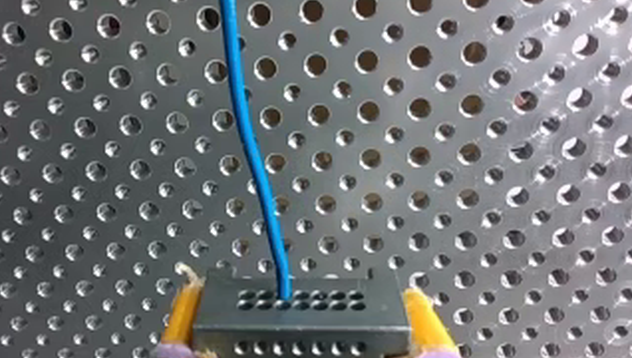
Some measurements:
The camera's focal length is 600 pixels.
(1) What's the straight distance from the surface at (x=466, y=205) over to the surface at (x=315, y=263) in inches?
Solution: 2.9 in
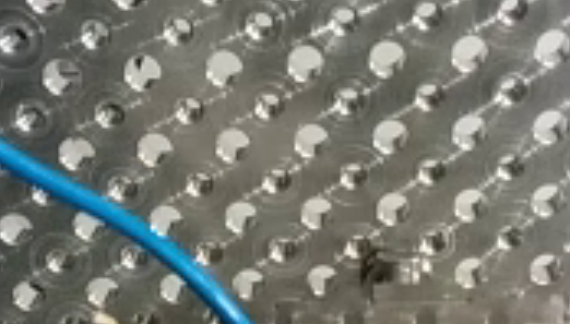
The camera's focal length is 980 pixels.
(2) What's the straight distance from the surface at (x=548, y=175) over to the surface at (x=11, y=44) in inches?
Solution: 5.4 in
